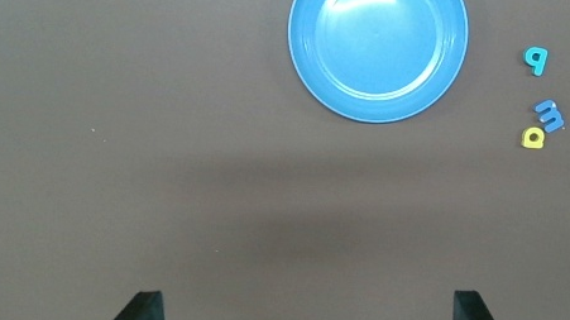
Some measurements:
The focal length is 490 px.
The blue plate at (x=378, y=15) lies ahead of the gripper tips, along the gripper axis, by 39.9 centimeters.
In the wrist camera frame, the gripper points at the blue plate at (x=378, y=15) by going up.
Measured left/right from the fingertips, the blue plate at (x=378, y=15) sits 5.1 centimeters to the right.
